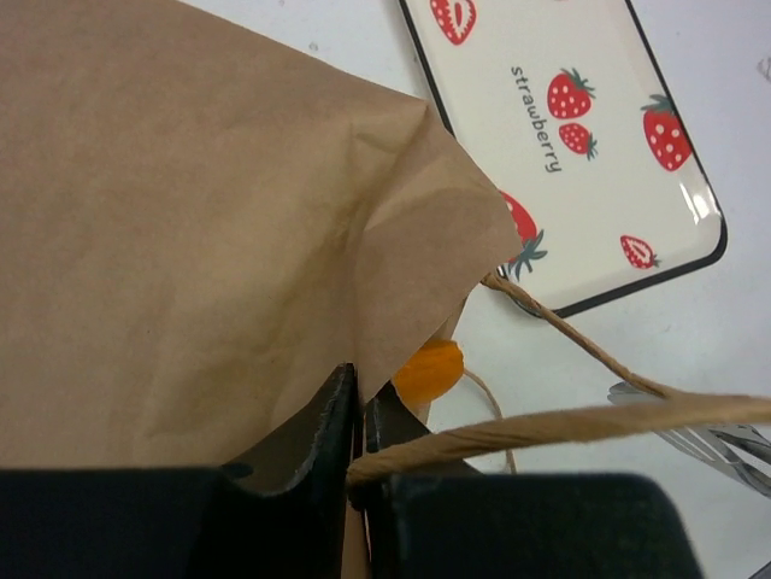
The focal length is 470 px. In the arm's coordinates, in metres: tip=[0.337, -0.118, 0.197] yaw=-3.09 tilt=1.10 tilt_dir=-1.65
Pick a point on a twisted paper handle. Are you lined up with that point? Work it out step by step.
Twisted paper handle: at (475, 445)
Going straight down, the gripper lands at: (308, 391)
Error right in the picture ≈ 0.003 m
Error up in the picture ≈ -0.018 m
Picture right, in the arm's axes = (cos(yaw), sin(yaw)) = (cos(-3.09), sin(-3.09)) = (-0.999, -0.052)
Picture up, in the arm's axes = (-sin(yaw), cos(yaw)) = (0.052, -0.999)
Move = error right × picture right + error up × picture up = 0.003 × (-0.999, -0.052) + (-0.018) × (0.052, -0.999) = (-0.004, 0.018) m
Goal = tip + move = (0.337, -0.118) + (-0.004, 0.018) = (0.333, -0.100) m
Distance to move = √((-0.004)² + 0.018²) = 0.018 m
Lined up (within 0.02 m)? 0.018 < 0.02, so yes
